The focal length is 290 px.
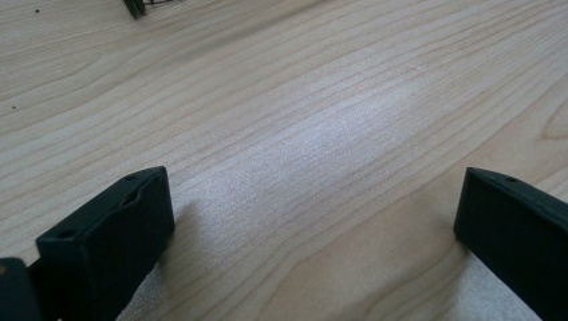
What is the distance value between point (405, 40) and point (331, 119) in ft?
0.196

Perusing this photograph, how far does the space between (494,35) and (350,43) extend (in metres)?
0.072

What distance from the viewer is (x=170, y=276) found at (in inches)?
3.63

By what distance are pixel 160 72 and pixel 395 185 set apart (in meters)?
0.110

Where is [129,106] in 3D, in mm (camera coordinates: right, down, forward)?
(-65, -23, 121)

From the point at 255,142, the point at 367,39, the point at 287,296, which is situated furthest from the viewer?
the point at 367,39

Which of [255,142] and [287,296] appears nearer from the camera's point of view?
[287,296]

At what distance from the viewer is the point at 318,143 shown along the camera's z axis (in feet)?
0.373

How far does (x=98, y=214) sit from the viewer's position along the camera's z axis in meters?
0.061

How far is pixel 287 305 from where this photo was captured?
8.8cm

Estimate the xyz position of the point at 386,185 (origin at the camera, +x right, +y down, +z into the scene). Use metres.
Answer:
(0.037, 0.009, 0.106)

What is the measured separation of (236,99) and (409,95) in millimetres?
74

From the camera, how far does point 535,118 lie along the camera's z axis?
0.120m

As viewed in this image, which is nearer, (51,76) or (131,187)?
(131,187)

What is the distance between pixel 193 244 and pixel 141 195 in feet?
0.106

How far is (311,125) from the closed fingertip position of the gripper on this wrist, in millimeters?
22

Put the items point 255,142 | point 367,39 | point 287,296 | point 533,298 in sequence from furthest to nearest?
point 367,39
point 255,142
point 287,296
point 533,298

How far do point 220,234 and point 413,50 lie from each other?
11.9 cm

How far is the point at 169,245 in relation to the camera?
96mm

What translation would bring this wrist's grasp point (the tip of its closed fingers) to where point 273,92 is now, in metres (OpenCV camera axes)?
(-0.014, -0.036, 0.011)

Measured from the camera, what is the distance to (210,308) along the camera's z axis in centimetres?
8.8

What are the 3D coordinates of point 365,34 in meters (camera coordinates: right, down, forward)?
(0.039, -0.062, 0.141)

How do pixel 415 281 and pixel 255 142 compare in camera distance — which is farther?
pixel 255 142

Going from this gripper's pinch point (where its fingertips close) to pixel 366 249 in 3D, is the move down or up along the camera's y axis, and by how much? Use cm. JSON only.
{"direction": "down", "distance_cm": 2.2}

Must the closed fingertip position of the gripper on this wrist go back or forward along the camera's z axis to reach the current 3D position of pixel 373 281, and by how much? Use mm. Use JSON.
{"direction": "back", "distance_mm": 22}

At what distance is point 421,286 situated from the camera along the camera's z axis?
9.1 cm

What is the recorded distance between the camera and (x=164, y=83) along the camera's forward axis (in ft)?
0.416
